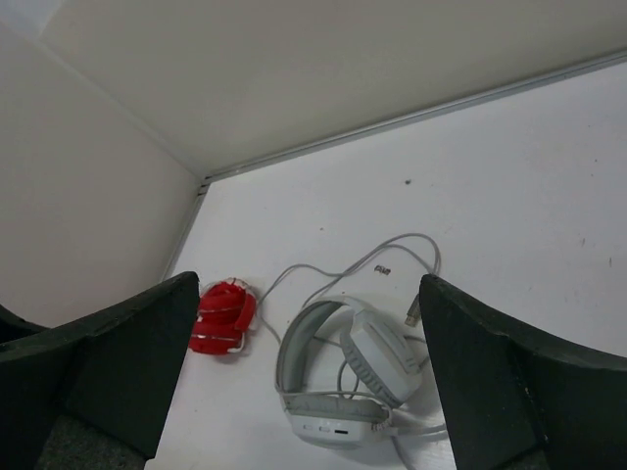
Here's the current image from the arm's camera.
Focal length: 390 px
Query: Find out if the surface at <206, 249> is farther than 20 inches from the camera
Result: yes
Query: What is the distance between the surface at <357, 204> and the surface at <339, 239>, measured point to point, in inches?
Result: Roughly 3.0 inches in a straight line.
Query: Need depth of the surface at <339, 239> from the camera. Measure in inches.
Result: Estimated at 26.5 inches.
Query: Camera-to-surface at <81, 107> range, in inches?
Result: It's about 34.0 inches away.
